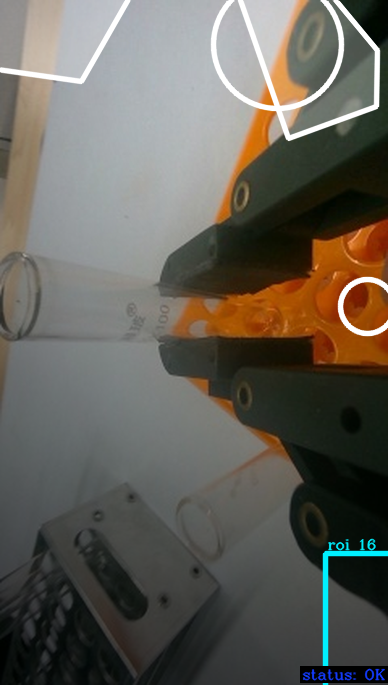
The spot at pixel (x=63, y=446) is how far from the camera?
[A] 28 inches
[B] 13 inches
B
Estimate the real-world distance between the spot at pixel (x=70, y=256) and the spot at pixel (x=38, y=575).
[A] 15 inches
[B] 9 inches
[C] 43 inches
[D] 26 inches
B
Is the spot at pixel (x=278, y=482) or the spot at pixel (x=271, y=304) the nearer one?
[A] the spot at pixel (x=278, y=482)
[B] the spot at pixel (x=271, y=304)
A
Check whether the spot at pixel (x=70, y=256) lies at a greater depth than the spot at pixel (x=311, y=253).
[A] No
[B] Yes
B
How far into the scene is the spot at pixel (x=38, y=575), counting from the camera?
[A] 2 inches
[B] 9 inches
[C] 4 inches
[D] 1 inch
B
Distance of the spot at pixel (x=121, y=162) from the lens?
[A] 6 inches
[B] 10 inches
B
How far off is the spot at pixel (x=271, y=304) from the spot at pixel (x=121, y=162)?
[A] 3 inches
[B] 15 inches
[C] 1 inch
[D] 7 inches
D
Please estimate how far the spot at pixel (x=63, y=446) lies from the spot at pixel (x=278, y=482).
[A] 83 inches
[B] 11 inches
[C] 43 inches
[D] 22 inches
B
